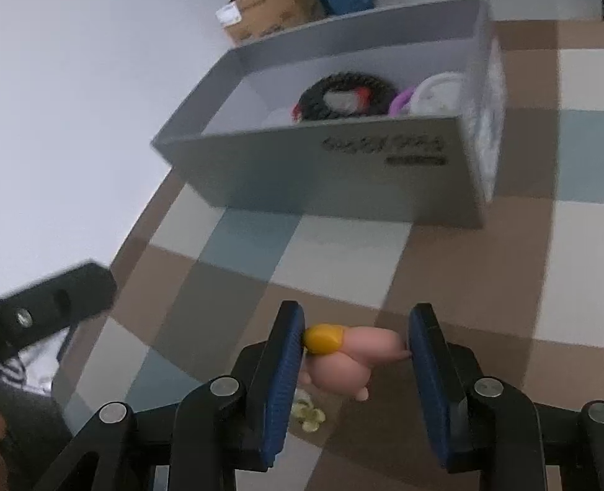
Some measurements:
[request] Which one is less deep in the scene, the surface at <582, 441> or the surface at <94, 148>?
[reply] the surface at <582, 441>
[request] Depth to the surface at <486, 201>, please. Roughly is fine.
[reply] roughly 0.14 meters
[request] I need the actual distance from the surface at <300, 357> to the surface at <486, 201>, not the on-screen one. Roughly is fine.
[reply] roughly 0.10 meters
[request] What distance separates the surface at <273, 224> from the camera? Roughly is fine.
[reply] roughly 0.21 meters
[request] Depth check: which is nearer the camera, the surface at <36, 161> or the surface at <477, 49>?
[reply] the surface at <477, 49>
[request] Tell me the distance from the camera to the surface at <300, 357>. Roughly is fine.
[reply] roughly 0.11 meters
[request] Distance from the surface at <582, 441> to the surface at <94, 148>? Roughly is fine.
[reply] roughly 1.08 meters
